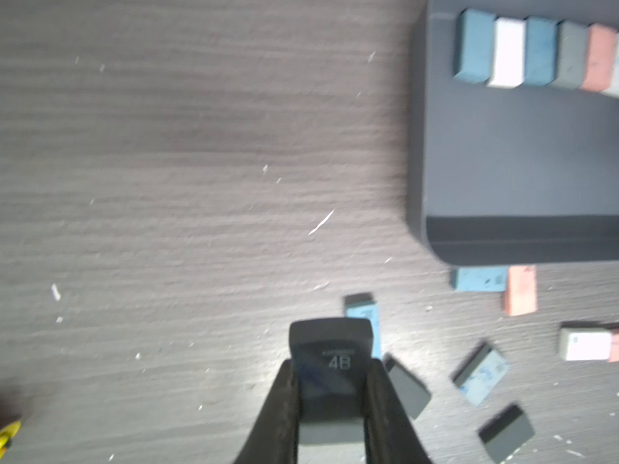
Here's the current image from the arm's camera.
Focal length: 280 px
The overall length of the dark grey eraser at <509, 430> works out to 4.5 cm.
